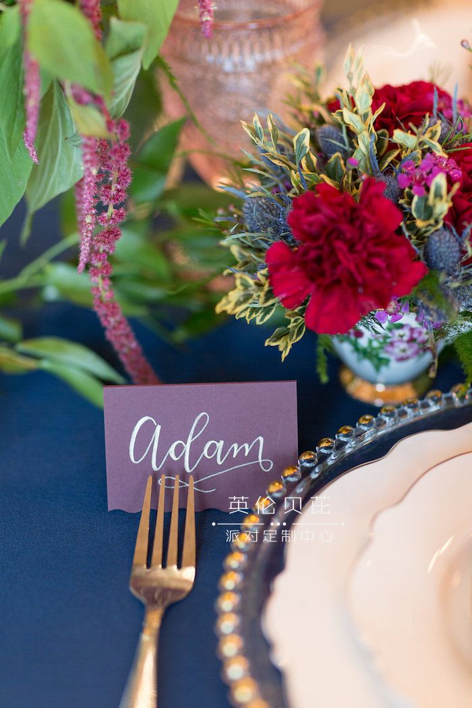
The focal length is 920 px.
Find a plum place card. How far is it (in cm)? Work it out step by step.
Location: (199, 440)
Edges: (106, 449), (297, 430)
Size in pixels = sqrt((297 - 106)**2 + (449 - 430)**2) = 192 px
True size ~ 9.6 cm
Distance = focal length * true size / size in pixels = 920 * 9.6 / 192 = 46.0 cm
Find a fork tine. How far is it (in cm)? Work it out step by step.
Location: (189, 529)
Edges: (188, 566), (191, 475)
Size in pixels = sqrt((191 - 188)**2 + (566 - 475)**2) = 91 px
True size ~ 4.4 cm
Distance = focal length * true size / size in pixels = 920 * 4.4 / 91 = 44.5 cm
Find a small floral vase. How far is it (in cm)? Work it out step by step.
Location: (385, 361)
Edges: (341, 369), (430, 352)
Size in pixels = sqrt((430 - 341)**2 + (369 - 352)**2) = 91 px
True size ~ 5.1 cm
Distance = focal length * true size / size in pixels = 920 * 5.1 / 91 = 51.6 cm
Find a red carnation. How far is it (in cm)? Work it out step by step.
Location: (343, 257)
Edges: (288, 308), (396, 208)
Size in pixels = sqrt((396 - 288)**2 + (308 - 208)**2) = 147 px
True size ~ 6.4 cm
Distance = focal length * true size / size in pixels = 920 * 6.4 / 147 = 40.1 cm
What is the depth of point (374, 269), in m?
0.40
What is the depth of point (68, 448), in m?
0.51
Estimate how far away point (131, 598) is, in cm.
43.3
